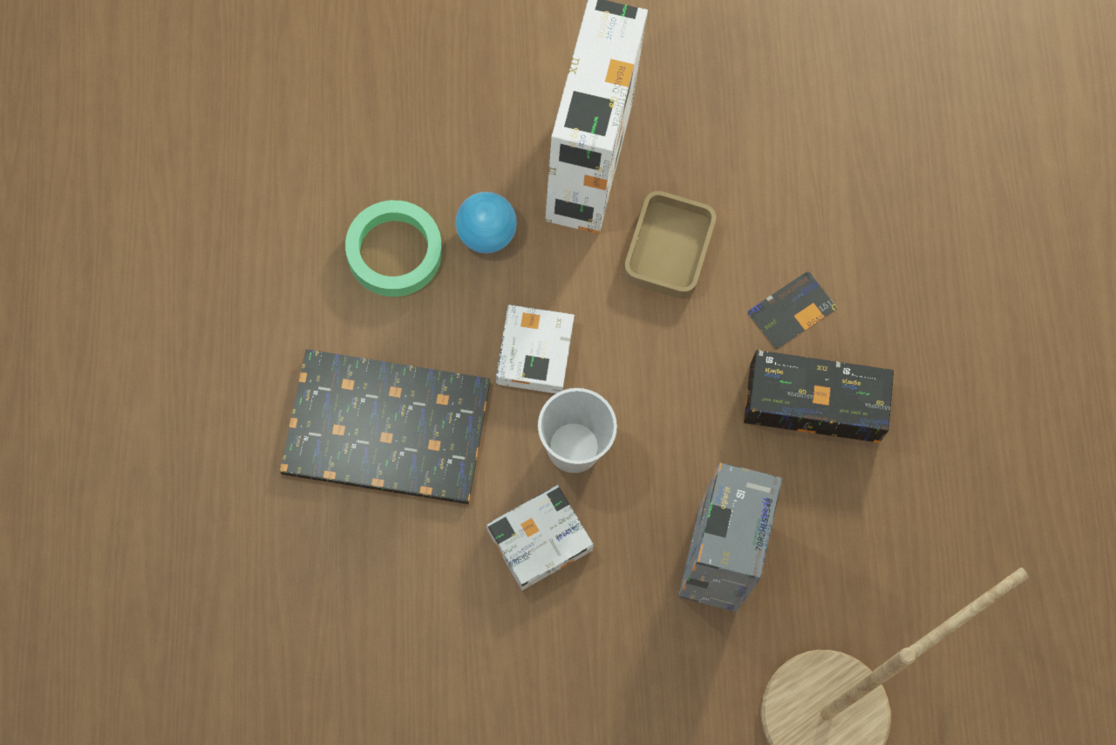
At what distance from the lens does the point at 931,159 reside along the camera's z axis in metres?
2.030

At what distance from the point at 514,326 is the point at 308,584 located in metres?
0.351

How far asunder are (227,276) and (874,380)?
711mm

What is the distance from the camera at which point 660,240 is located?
1983 mm

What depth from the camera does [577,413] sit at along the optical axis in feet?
6.194

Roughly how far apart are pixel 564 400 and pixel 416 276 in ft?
0.734

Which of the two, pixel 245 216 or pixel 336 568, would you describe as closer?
pixel 336 568

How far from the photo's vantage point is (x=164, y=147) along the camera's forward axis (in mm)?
1999

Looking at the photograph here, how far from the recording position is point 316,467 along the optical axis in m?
1.877

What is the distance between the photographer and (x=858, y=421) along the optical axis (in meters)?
1.878

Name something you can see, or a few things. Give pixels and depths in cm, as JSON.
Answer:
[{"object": "box", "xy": [540, 537], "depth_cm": 184.7}]

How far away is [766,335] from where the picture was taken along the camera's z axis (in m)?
1.955

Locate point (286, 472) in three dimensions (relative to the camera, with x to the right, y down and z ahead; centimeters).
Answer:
(-28.6, 10.5, 187.5)

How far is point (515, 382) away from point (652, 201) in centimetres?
26.6

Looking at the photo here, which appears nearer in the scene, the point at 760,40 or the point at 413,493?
the point at 413,493

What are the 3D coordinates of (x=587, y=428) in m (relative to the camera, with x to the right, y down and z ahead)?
(0.031, 0.060, 1.911)

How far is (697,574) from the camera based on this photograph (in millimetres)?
1742
